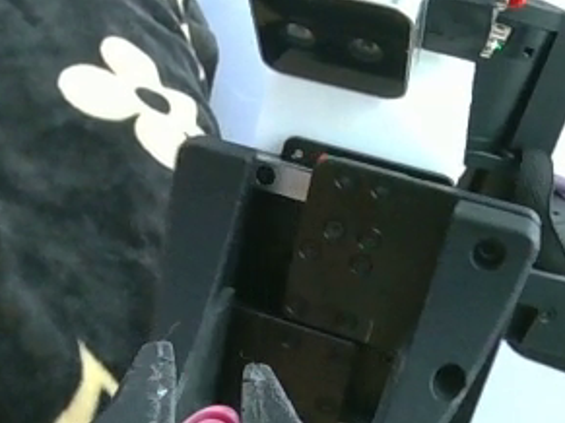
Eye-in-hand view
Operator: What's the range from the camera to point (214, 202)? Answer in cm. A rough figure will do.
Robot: It's 20 centimetres away.
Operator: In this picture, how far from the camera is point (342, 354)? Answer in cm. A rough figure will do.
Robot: Maybe 21 centimetres.
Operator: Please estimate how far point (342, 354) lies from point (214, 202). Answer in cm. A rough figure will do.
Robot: 5 centimetres or so.
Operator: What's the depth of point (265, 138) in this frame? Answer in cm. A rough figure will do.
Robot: It's 22 centimetres away.
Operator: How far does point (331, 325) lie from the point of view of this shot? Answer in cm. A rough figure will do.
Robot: 21 centimetres or so.
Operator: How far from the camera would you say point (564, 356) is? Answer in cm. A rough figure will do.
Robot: Maybe 29 centimetres.
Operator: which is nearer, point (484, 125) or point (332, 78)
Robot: Point (332, 78) is in front.
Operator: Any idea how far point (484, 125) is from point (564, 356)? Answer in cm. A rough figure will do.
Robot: My estimate is 9 centimetres.
